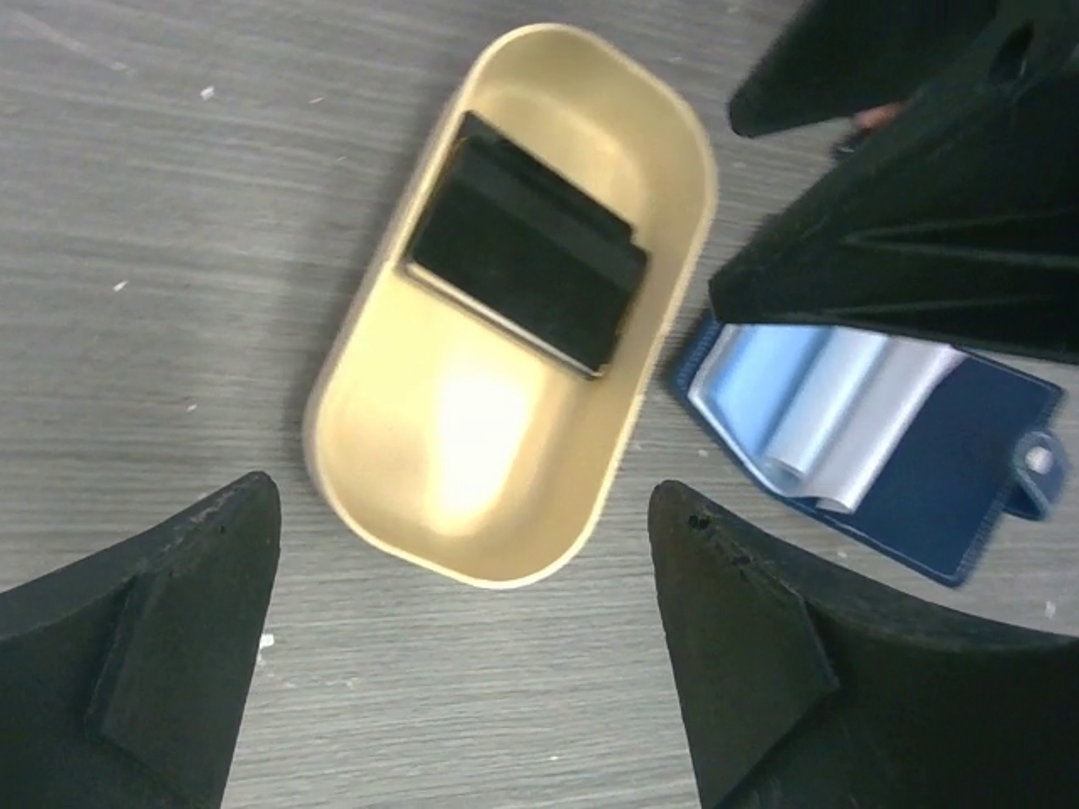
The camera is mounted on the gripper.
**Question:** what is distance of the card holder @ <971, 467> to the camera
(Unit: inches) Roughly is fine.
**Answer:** The camera is 12 in from the card holder @ <971, 467>.

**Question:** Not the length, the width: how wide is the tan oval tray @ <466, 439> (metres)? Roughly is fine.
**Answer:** Roughly 0.10 m.

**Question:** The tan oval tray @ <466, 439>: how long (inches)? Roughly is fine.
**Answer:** Roughly 8 in.

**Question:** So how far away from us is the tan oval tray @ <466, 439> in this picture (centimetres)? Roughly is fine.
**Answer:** The depth is 28 cm.

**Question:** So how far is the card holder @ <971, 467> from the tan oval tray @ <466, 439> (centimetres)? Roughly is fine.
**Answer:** The distance is about 21 cm.

